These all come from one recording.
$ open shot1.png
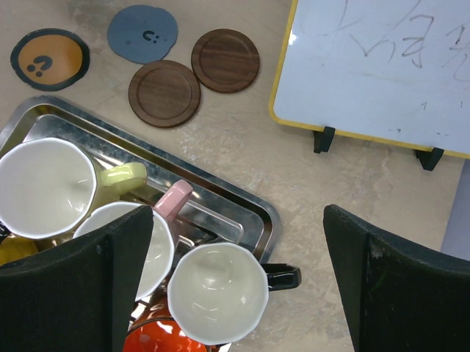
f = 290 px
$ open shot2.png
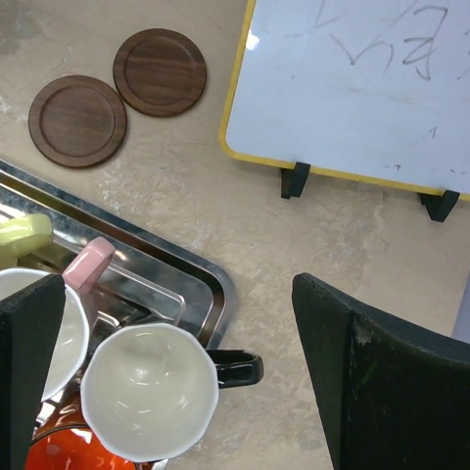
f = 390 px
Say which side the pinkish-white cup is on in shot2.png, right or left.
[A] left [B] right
[A]
